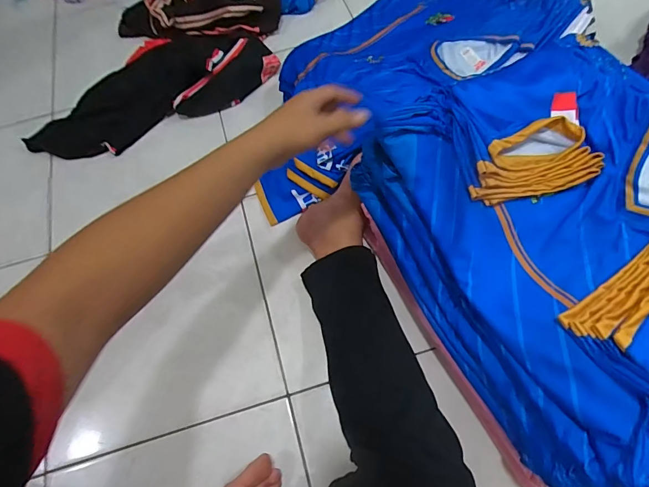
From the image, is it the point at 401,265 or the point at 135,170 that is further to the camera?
the point at 135,170

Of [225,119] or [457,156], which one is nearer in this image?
[457,156]

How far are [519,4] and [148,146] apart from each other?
0.907 meters

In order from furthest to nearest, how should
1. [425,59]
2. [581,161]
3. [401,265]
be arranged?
[425,59] > [401,265] > [581,161]

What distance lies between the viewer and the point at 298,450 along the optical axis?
59.3 centimetres

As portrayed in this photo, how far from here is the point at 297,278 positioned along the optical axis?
0.709 meters

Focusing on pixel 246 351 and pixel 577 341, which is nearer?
pixel 577 341

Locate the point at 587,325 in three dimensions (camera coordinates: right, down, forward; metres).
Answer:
(0.271, 0.085, 0.394)

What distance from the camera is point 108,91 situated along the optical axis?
92.5 cm

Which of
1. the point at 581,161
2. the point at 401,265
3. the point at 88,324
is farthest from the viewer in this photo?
the point at 401,265

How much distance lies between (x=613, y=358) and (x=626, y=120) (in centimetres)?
31.5

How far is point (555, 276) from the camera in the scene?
1.548 feet

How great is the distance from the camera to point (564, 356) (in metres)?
0.402

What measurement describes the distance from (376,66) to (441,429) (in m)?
0.653

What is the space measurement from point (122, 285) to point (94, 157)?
68.9cm

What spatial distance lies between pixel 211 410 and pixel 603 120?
71.0 centimetres

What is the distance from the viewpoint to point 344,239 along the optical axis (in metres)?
0.673

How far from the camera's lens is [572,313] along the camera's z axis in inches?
16.14

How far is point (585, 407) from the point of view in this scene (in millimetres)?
374

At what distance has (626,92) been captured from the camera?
508 millimetres

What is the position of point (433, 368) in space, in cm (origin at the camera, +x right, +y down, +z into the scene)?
(17.9, 20.4, 62.5)

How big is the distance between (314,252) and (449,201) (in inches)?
10.91

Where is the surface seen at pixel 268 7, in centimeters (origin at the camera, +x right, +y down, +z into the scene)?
(-15.2, -63.7, 103.2)
